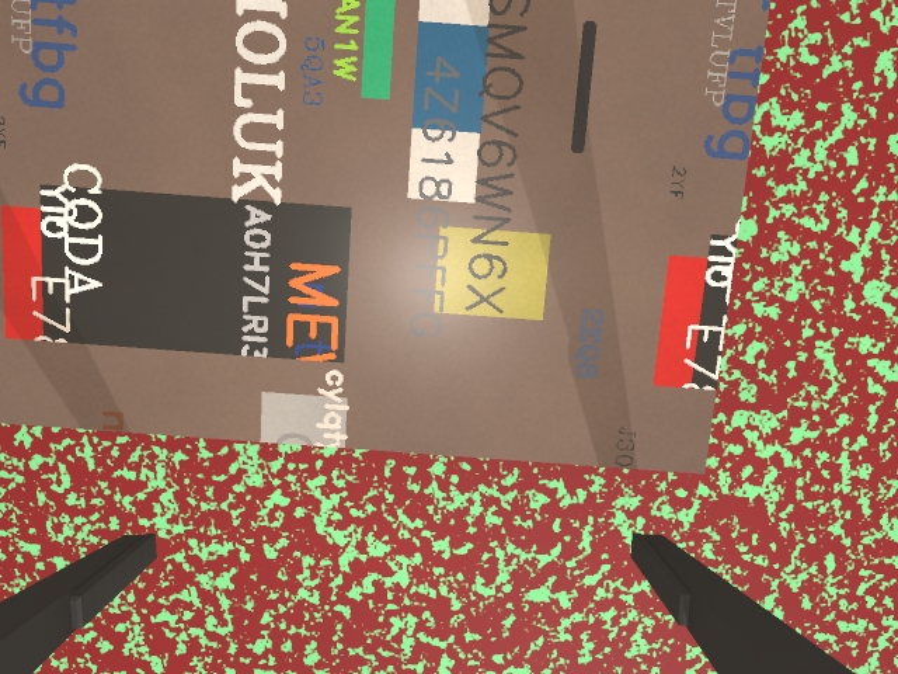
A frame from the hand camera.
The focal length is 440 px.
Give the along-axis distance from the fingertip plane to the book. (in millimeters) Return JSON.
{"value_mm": 6}
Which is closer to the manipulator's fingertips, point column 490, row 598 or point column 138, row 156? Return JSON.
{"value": "point column 490, row 598"}
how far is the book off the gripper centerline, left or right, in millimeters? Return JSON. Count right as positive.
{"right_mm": -4}
